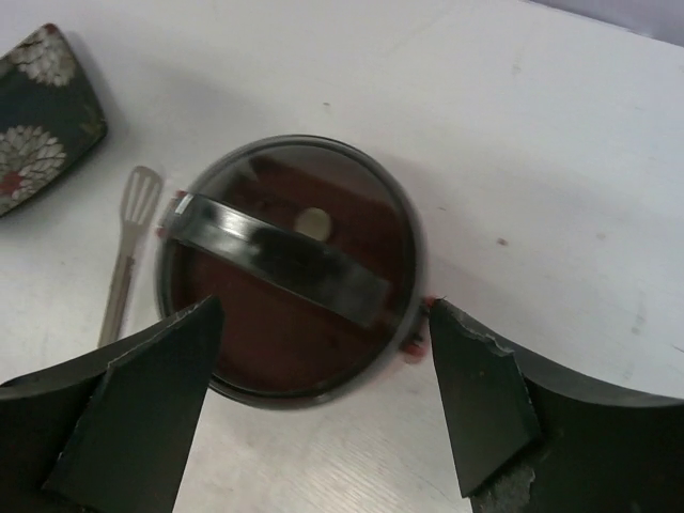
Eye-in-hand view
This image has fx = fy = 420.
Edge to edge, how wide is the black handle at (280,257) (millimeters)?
Roughly 23 millimeters.
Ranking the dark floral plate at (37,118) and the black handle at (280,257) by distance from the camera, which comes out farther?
The dark floral plate.
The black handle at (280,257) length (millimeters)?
Roughly 109 millimeters.
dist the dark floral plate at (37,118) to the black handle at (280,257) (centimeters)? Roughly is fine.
Roughly 46 centimeters.
